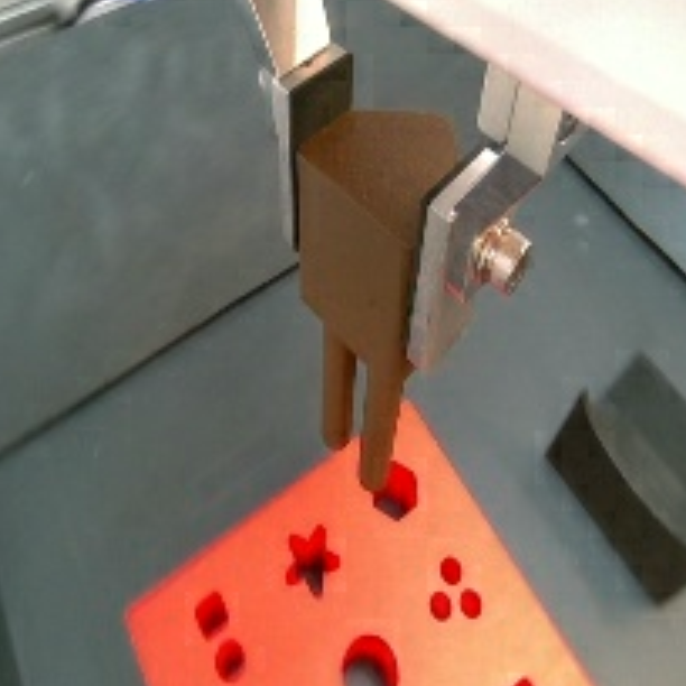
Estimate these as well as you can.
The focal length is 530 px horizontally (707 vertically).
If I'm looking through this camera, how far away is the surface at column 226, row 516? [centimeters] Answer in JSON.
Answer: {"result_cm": 40.9}
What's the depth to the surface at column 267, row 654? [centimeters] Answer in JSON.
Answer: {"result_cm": 31.9}
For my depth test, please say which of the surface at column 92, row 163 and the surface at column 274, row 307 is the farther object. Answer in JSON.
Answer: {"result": "surface at column 274, row 307"}
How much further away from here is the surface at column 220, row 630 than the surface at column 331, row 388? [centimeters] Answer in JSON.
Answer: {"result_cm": 17.6}
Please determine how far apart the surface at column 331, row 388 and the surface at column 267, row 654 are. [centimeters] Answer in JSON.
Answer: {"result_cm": 19.7}
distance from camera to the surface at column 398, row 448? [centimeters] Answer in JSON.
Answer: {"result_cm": 38.6}
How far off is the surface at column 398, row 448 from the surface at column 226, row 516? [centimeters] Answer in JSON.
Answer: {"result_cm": 14.1}
